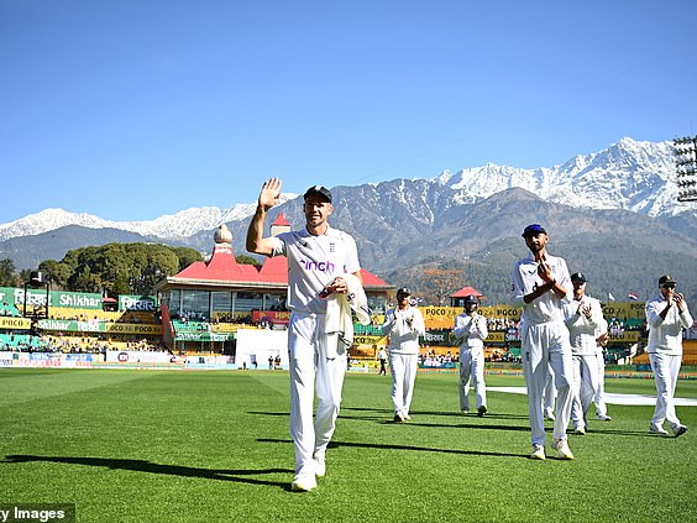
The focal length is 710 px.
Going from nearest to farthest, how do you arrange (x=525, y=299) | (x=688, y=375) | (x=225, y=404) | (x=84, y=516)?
(x=84, y=516) < (x=525, y=299) < (x=225, y=404) < (x=688, y=375)

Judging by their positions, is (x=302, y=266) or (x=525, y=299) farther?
(x=525, y=299)

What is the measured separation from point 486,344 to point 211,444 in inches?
2735

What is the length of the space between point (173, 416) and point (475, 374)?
236 inches

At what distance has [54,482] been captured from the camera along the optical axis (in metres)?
5.42

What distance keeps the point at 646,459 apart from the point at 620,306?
73515mm

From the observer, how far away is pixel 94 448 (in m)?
7.52

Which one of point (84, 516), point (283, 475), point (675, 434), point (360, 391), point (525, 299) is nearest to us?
point (84, 516)

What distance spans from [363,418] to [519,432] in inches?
121

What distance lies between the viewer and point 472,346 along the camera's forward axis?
47.4 ft

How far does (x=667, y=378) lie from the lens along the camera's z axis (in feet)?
35.3

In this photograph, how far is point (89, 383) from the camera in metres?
23.3

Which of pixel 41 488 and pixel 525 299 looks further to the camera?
pixel 525 299

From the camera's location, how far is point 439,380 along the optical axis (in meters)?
37.1

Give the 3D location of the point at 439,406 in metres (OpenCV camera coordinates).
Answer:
(2.13, 3.39, 16.55)

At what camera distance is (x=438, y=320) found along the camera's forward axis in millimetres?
79904

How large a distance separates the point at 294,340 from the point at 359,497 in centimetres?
150

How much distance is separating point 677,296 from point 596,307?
172cm

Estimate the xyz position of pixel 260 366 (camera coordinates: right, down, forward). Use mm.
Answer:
(-6891, 8195, 54941)

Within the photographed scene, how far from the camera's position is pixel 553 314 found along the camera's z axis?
8.17 m

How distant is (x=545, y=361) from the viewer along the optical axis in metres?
8.15

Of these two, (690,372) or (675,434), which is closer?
(675,434)

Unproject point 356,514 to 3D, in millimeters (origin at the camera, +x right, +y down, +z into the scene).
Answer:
(53, 1675, 4665)
